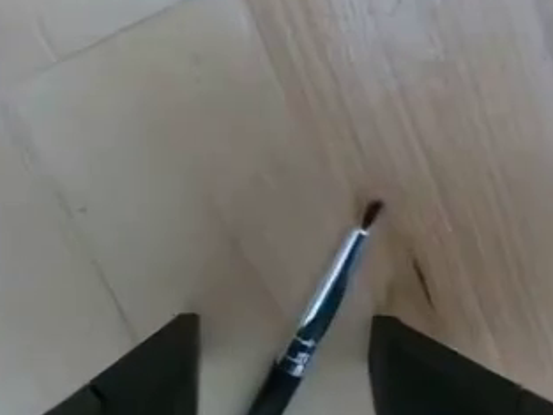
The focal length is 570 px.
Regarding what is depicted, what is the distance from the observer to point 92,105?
0.087m

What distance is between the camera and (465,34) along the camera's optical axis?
0.089 m

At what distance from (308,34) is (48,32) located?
3.9 centimetres

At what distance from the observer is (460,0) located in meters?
0.088

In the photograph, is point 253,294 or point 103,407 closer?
point 103,407

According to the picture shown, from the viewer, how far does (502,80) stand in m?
0.091

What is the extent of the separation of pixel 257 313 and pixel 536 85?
0.056 m

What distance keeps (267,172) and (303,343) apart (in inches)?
1.19

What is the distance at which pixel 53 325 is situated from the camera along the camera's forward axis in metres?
0.094

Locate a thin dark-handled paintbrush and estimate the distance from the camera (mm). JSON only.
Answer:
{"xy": [306, 331], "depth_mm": 98}

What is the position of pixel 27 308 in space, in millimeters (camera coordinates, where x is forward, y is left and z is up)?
(93, 42, -17)

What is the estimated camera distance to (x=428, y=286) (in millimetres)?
98

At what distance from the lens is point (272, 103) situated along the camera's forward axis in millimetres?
89

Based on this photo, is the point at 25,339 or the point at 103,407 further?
the point at 25,339

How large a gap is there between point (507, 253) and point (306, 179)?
0.118 feet

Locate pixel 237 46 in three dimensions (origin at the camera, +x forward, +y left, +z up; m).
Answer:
(0.087, 0.006, 0.024)

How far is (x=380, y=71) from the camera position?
0.293 feet
